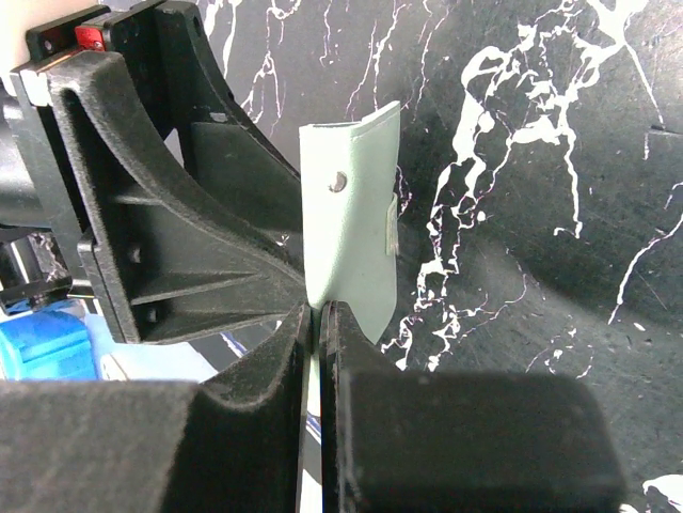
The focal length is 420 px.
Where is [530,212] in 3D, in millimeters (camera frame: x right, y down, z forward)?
(84, -22, 186)

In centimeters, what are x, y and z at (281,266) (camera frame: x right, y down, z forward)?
(-2.3, 0.2, 15.6)

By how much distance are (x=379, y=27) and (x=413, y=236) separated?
4.32 inches

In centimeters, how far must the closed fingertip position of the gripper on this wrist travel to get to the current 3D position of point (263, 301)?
3.0

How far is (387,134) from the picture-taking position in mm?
133

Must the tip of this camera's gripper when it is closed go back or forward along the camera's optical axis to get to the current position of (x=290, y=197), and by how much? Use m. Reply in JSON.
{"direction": "forward", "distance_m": 0.057}

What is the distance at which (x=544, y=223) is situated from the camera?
0.603 feet

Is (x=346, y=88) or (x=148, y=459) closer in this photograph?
(x=148, y=459)

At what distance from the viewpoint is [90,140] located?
113mm

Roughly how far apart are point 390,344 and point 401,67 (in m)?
0.158

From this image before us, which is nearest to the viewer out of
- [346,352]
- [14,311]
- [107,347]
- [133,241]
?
[346,352]

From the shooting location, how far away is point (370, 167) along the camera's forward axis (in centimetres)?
12.9

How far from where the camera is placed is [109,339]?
2.206 ft

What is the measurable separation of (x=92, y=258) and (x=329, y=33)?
0.179m

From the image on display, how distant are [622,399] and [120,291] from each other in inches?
8.13

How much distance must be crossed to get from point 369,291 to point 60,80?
109 millimetres

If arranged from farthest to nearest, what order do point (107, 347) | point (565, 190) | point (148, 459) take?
point (107, 347), point (565, 190), point (148, 459)

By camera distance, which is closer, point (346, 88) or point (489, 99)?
point (489, 99)

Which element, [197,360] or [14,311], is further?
[197,360]

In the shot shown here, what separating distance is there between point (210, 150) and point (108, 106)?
8.5 centimetres

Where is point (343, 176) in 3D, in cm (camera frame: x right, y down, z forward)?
(0.0, -2.4, 12.1)

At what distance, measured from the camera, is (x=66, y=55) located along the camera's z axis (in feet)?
0.409

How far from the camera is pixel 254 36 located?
0.904 ft

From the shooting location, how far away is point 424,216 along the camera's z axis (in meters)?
0.224

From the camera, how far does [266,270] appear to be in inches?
6.18

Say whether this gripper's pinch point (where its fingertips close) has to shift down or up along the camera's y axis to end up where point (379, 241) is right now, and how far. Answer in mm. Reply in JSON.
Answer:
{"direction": "up", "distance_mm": 24}

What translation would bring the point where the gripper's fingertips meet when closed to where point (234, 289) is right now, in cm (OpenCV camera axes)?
(-3.4, -0.6, 1.4)
